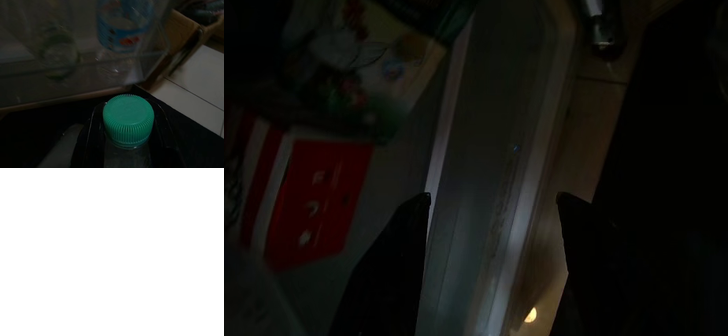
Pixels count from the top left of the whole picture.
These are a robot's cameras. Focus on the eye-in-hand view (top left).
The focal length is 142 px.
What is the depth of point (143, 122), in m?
0.07
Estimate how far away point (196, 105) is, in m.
0.32
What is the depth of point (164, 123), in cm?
7.1
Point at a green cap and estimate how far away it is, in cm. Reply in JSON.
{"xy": [128, 119], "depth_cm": 6.8}
